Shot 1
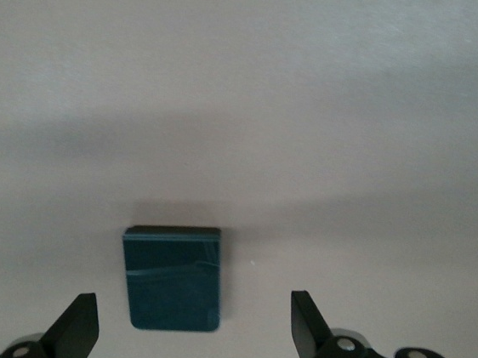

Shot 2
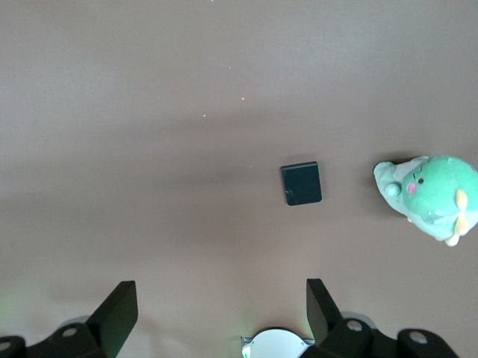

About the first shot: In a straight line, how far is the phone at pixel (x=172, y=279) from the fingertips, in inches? I estimate 3.2 inches.
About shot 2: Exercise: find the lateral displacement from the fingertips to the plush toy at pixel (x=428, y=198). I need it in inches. It comes to 11.0 inches to the right.
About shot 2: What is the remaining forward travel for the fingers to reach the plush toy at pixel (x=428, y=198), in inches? 9.5 inches ahead.
